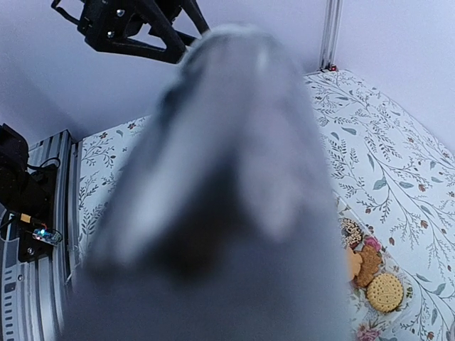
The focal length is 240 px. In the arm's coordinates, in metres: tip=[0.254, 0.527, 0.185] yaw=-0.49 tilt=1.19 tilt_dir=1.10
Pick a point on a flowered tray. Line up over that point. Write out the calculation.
Flowered tray: at (368, 322)
Going straight down, the gripper lands at: (239, 329)
Offset right in the picture ≈ 0.145 m
Offset up in the picture ≈ -0.015 m (measured parallel to the ground, though from here the point appears above the landing spot)
Picture right, in the arm's axes = (cos(yaw), sin(yaw)) = (cos(-0.49), sin(-0.49)) = (0.882, -0.471)
Picture up, in the arm's axes = (-sin(yaw), cos(yaw)) = (0.471, 0.882)
Move = offset right * picture right + offset up * picture up = 0.145 * (0.882, -0.471) + (-0.015) * (0.471, 0.882) = (0.121, -0.082) m
Goal = tip + move = (0.254, 0.527) + (0.121, -0.082) = (0.375, 0.445) m
Distance to move = sqrt(0.121^2 + (-0.082)^2) = 0.146 m
Already lined up (within 0.02 m)? 0.146 >= 0.02, so no
